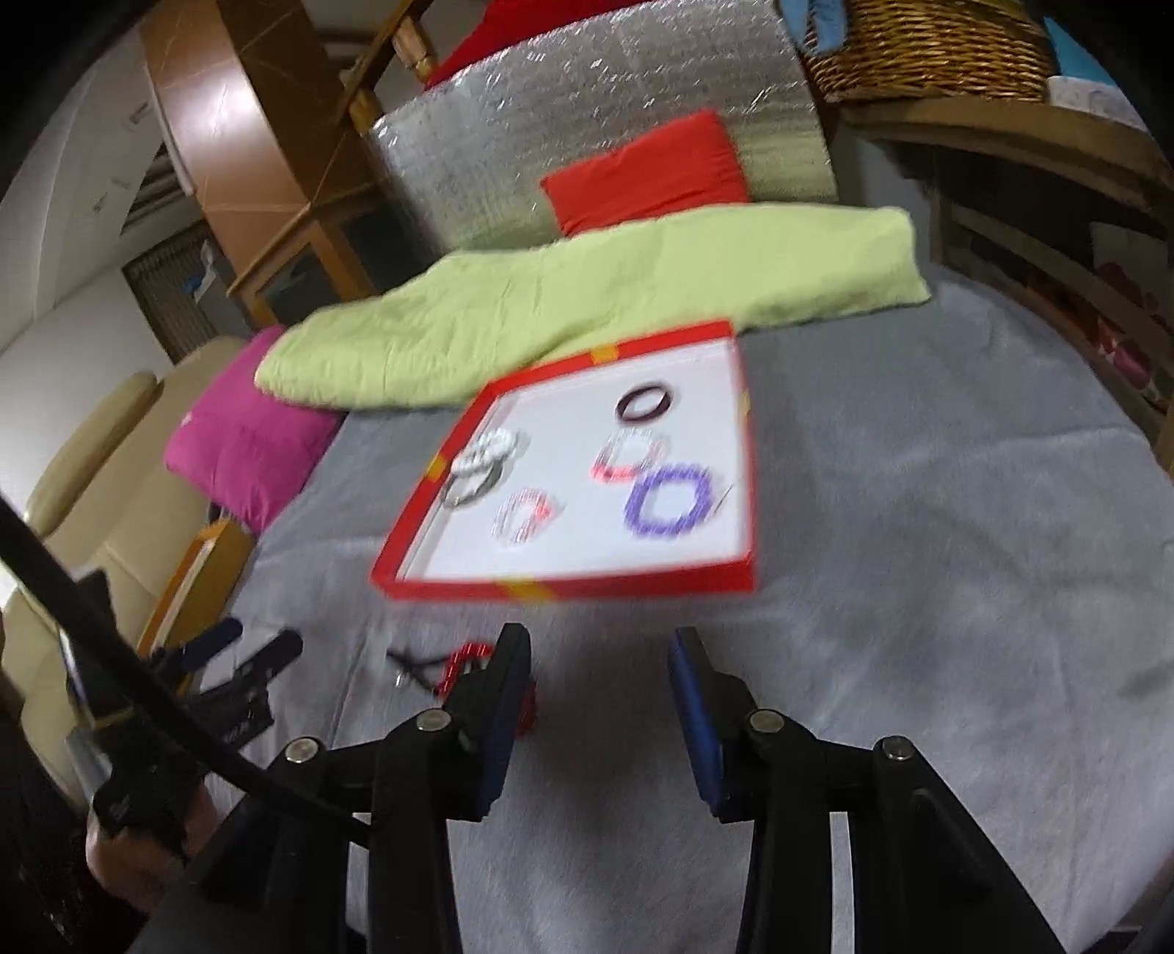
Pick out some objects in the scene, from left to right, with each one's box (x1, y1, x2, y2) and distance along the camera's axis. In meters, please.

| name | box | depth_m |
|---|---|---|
| magenta pillow | [164, 327, 341, 534] | 0.551 |
| light green blanket | [255, 204, 929, 408] | 0.507 |
| red and white box | [371, 321, 755, 602] | 0.377 |
| red beaded bracelet | [434, 641, 536, 736] | 0.247 |
| gray bracelet | [441, 460, 503, 509] | 0.366 |
| white bracelet | [450, 429, 518, 477] | 0.415 |
| pink beaded bracelet | [492, 488, 559, 545] | 0.326 |
| red pillow | [541, 109, 751, 236] | 0.661 |
| pink beaded bracelet | [591, 431, 668, 483] | 0.330 |
| purple bracelet | [624, 465, 714, 538] | 0.286 |

